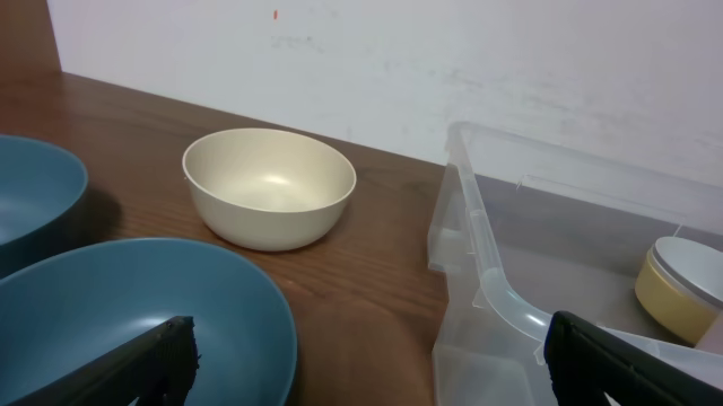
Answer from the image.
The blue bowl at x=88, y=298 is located 22.8 centimeters from the end effector's fingertips.
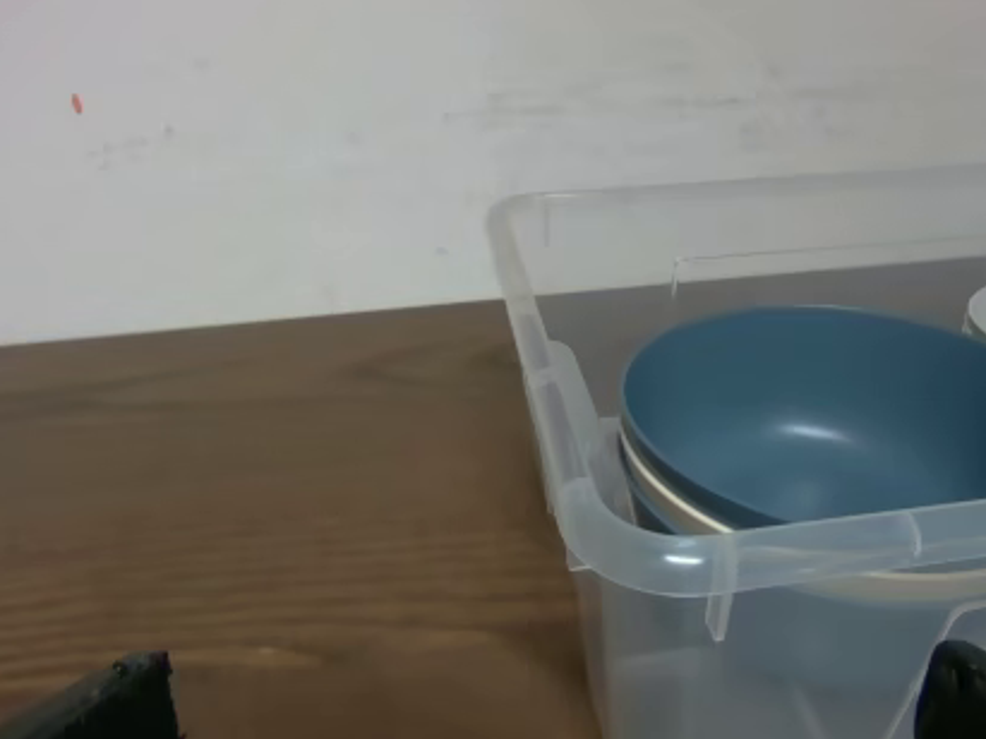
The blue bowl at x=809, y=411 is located 28.8 centimeters from the end effector's fingertips.
